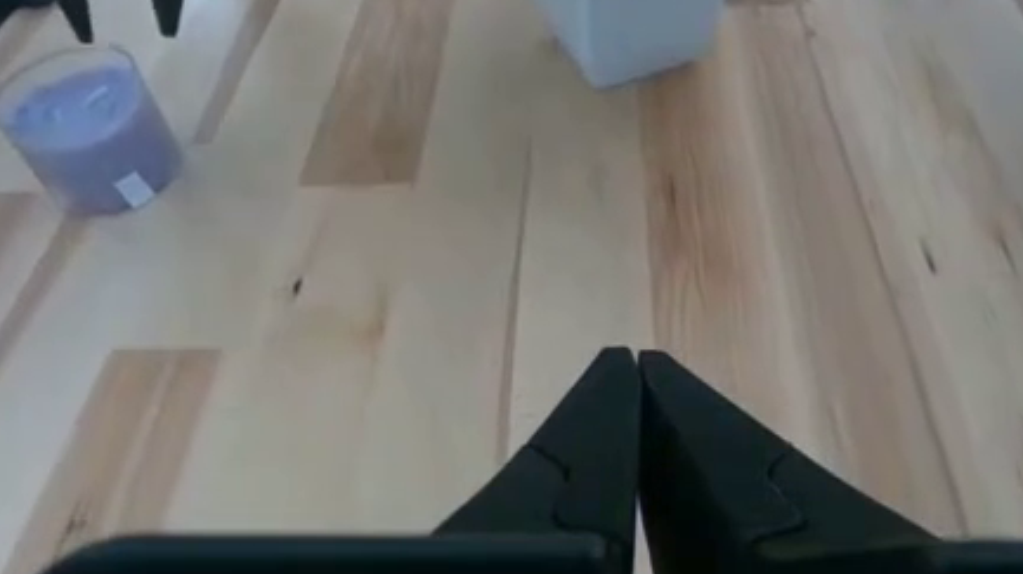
What's the actual width across the jar? 49 mm.
Need depth of the jar from the camera. 275 mm.
